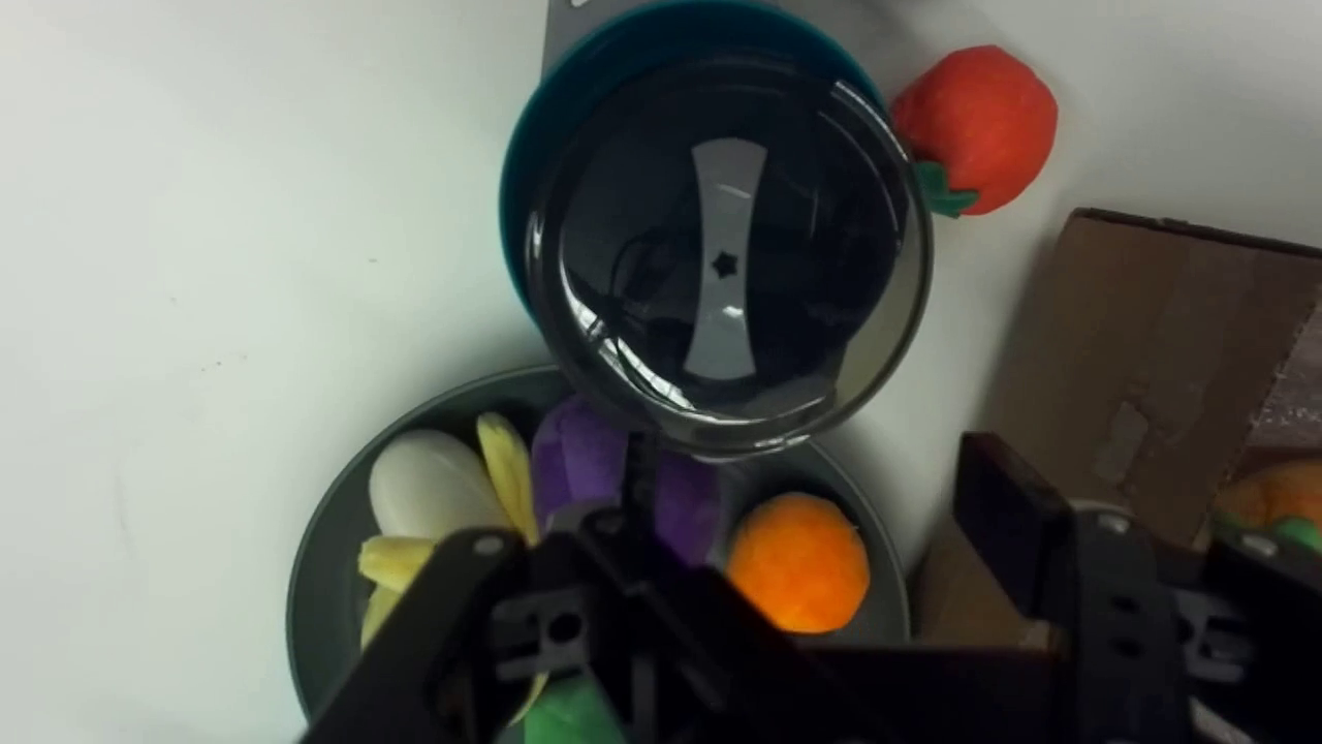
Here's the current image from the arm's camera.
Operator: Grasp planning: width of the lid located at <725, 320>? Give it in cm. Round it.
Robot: approx. 11 centimeters
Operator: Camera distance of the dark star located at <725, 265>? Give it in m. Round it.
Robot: approx. 0.20 meters
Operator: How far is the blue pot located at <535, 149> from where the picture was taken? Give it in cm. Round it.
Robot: approx. 21 centimeters
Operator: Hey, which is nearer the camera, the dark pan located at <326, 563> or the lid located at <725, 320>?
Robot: the lid
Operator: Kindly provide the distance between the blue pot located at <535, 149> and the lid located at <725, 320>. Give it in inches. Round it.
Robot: approx. 3 inches
